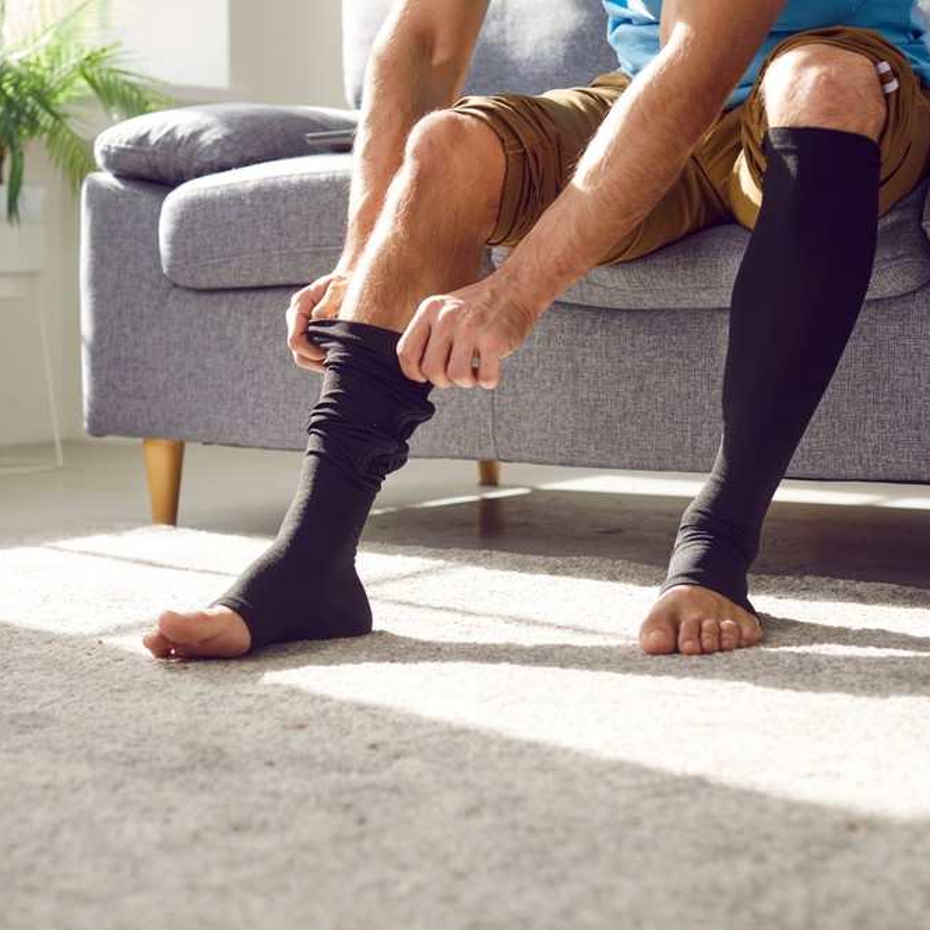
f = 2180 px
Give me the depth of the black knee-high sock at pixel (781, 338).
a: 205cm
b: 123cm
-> a
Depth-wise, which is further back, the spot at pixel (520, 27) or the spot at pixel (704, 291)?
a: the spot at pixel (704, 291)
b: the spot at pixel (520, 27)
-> b
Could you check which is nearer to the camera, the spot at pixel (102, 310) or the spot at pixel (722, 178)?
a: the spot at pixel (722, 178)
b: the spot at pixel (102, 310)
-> a
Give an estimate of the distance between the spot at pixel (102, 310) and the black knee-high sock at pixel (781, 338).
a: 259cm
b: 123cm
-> b
